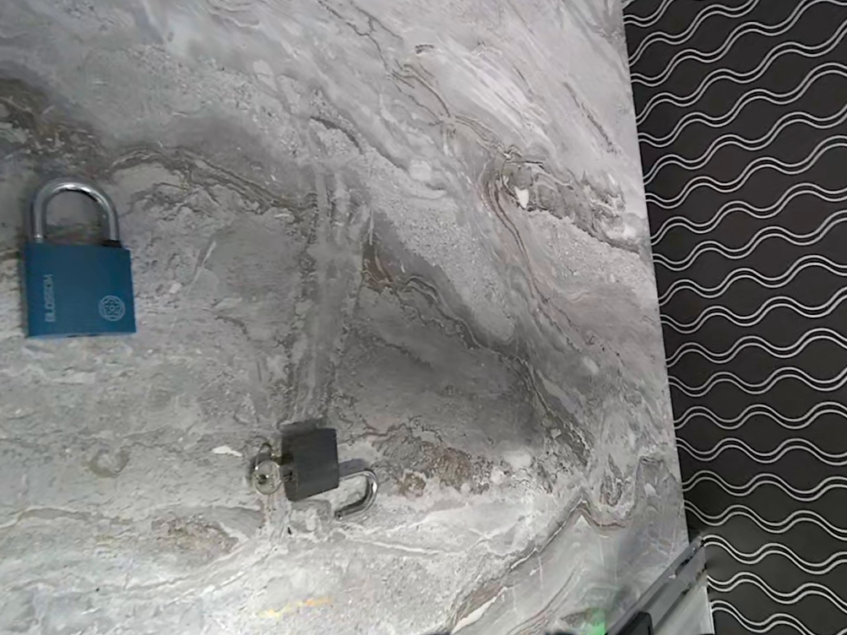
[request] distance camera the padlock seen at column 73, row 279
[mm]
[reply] 227 millimetres.
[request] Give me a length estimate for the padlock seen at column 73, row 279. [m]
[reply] 0.062 metres.
